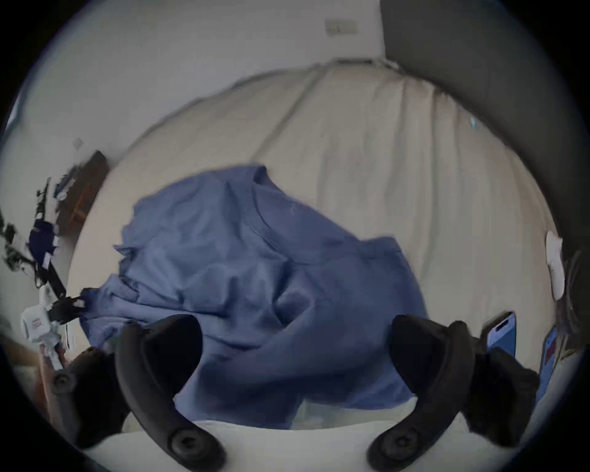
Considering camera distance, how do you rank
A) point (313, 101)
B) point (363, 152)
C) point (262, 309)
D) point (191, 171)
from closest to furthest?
point (262, 309), point (363, 152), point (191, 171), point (313, 101)

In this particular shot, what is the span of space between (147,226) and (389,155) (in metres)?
0.44

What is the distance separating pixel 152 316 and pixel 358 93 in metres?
0.64

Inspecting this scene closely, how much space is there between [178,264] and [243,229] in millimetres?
108

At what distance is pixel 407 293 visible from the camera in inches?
5.36

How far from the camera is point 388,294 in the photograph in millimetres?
139

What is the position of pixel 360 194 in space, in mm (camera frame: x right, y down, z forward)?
(77, -49, 193)

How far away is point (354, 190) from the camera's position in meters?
0.20

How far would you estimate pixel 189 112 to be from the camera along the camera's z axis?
596 mm

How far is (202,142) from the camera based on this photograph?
35.8 centimetres

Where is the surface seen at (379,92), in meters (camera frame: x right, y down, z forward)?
(0.225, -0.385, 0.326)

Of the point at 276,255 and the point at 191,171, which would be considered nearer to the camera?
the point at 276,255

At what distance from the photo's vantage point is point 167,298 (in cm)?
18.0

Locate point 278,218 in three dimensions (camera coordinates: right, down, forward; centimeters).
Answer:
(-1.9, -2.0, 19.6)

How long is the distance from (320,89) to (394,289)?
1.709 ft

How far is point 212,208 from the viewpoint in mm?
235

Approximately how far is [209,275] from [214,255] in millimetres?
26

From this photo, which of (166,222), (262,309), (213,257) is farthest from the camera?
(166,222)

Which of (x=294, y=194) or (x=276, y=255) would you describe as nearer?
(x=276, y=255)

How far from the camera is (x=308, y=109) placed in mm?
320

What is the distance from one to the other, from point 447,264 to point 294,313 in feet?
0.56

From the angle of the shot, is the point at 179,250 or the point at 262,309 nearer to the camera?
the point at 262,309

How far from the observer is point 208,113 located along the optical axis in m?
0.48
